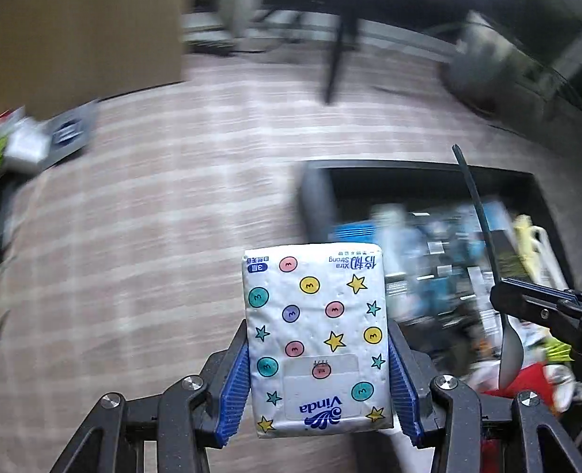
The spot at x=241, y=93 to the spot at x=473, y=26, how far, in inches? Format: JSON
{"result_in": 13.8}
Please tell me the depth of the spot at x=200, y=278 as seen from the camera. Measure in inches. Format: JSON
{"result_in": 8.4}
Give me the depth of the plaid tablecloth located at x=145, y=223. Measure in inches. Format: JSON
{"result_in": 8.7}
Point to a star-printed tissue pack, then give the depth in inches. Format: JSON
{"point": [318, 336], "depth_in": 3.8}
